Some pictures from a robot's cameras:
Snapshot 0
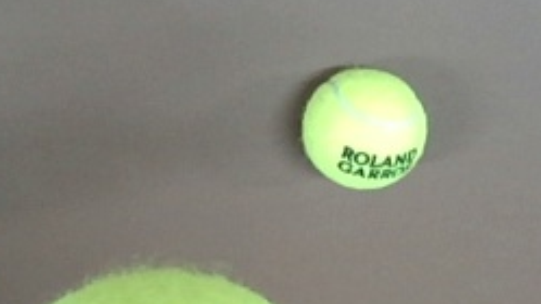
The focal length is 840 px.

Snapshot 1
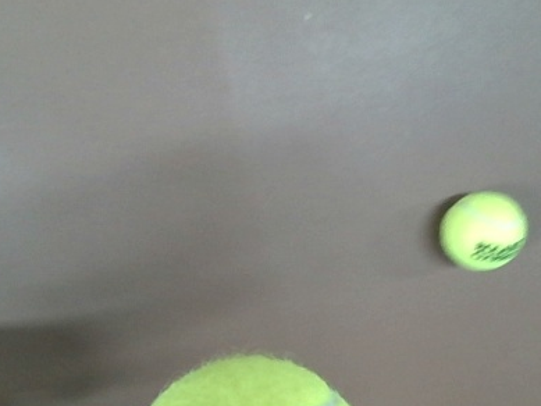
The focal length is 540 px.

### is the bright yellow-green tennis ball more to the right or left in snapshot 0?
Right

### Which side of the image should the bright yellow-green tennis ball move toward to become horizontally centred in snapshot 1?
Left

